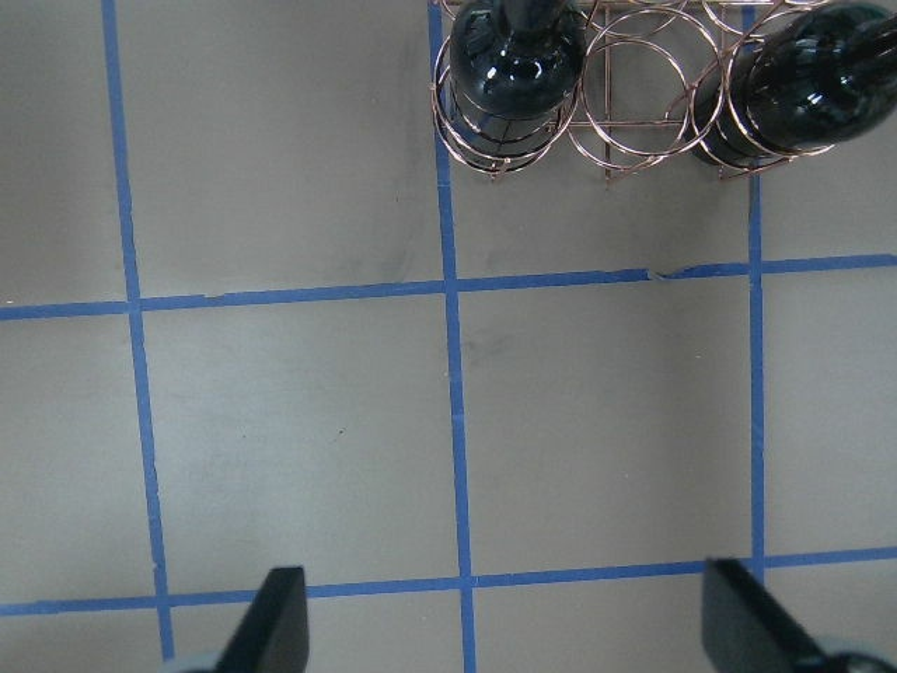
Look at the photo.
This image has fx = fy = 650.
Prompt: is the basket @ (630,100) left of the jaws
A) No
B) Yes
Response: A

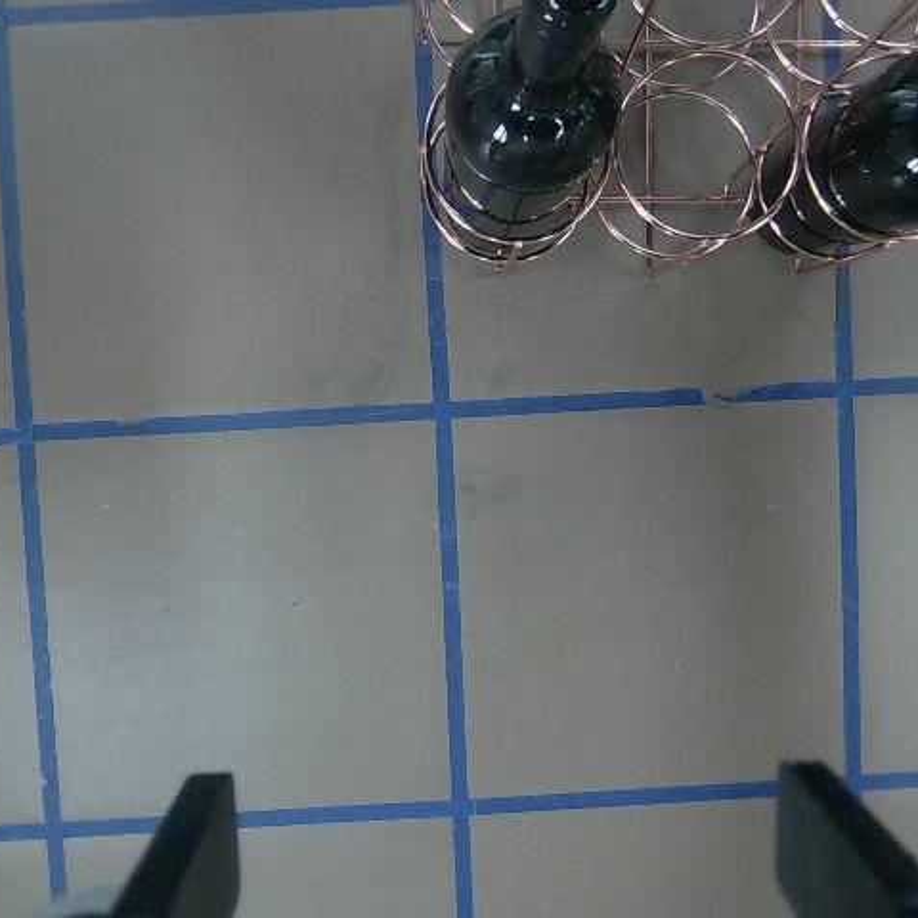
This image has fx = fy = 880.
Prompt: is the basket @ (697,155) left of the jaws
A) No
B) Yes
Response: A

